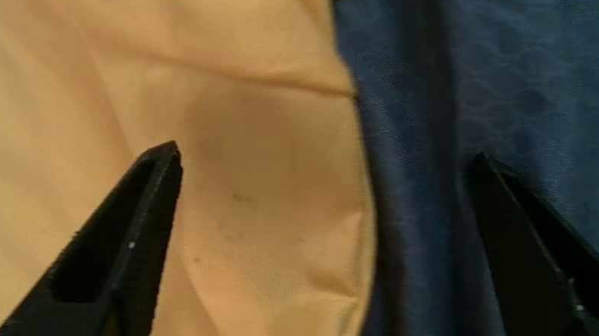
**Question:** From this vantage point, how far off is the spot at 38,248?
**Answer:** about 0.158 m

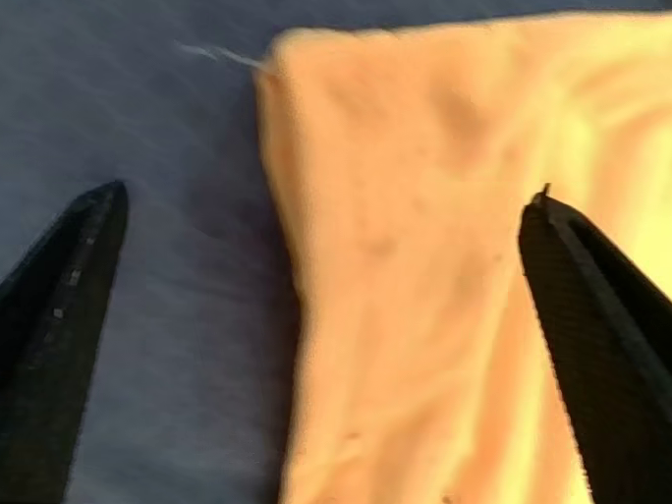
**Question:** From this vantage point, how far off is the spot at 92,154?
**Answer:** about 0.121 m

